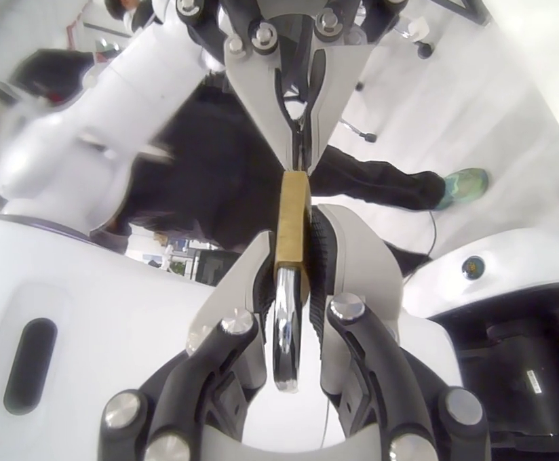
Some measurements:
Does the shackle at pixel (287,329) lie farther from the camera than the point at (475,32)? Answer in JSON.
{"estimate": false}
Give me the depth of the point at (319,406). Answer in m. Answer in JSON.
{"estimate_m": 0.325}
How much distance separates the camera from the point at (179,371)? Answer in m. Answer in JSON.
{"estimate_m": 0.073}
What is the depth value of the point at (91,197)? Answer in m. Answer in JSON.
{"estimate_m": 0.422}
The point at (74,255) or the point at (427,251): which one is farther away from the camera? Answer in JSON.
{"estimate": "point at (427,251)"}
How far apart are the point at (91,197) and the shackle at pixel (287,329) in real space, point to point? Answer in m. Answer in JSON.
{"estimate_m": 0.415}
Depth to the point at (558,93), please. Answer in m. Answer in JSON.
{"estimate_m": 0.280}
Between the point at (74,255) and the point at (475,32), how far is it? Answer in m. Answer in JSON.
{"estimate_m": 1.531}
